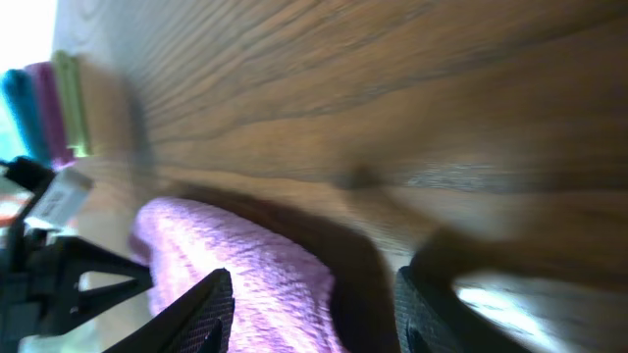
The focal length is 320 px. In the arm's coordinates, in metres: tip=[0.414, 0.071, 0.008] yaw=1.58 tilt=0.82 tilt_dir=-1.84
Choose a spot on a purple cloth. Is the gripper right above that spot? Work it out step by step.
Purple cloth: at (197, 239)
Where the gripper would land: (356, 266)
Offset right in the image ≈ -0.097 m
Offset up in the image ≈ -0.017 m, after correcting for the viewing angle (in raw pixels, the point is above the landing spot)
Image right, in the arm's axes = (cos(yaw), sin(yaw)) = (cos(1.58), sin(1.58)) = (-0.009, 1.000)
Image up, in the arm's axes = (-sin(yaw), cos(yaw)) = (-1.000, -0.009)
Move = offset right × image right + offset up × image up = -0.097 × (-0.009, 1.000) + (-0.017) × (-1.000, -0.009) = (0.018, -0.097) m
Goal = tip + move = (0.414, 0.071) + (0.018, -0.097) = (0.432, -0.026) m
Distance to move = √(0.018² + (-0.097)²) = 0.099 m
Lined up (within 0.02 m)? 0.099 ≥ 0.02, so no
